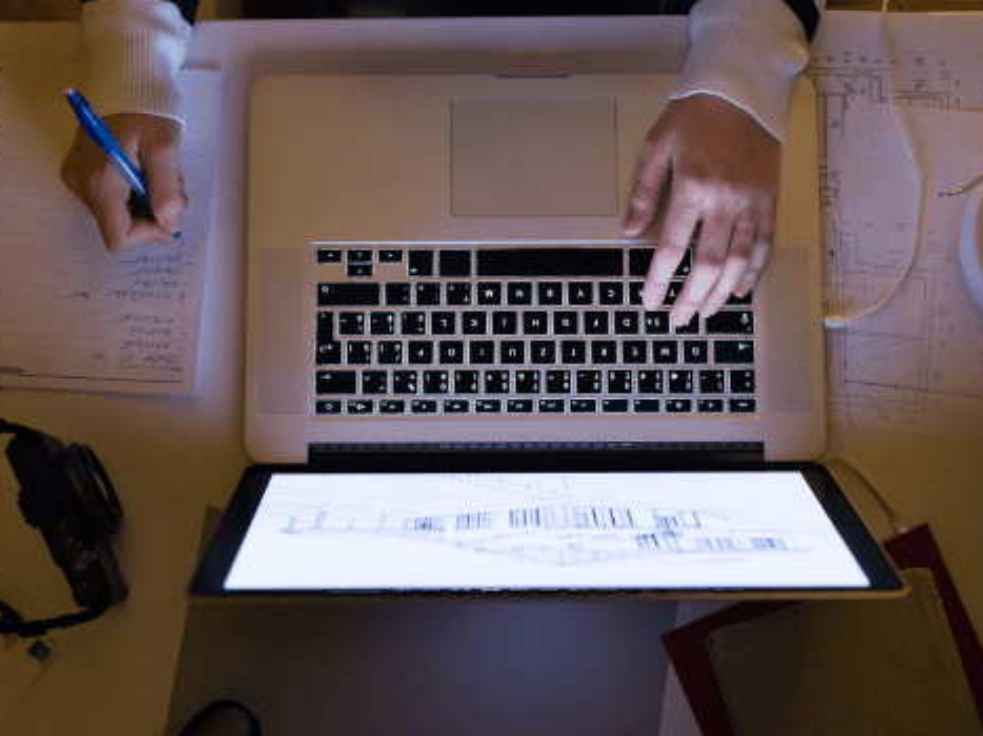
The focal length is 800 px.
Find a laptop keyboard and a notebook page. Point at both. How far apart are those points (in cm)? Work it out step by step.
Laptop keyboard: at (516, 337), depth ≈ 49.8 cm
Notebook page: at (74, 266), depth ≈ 52.7 cm
Offset across the image ≈ 29.4 cm
Depth offset = 52.7 - 49.8 = 2.9 cm
Straight-line distance = √(offset across the image² + depth offset²) = √(29.4² + 2.9²) = 29.5 cm
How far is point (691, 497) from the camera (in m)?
0.46
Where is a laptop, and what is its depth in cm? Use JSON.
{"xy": [504, 278], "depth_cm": 50.1}
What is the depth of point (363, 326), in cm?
49.8
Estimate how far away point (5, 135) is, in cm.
53.5
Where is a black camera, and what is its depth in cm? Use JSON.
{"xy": [70, 512], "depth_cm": 47.5}
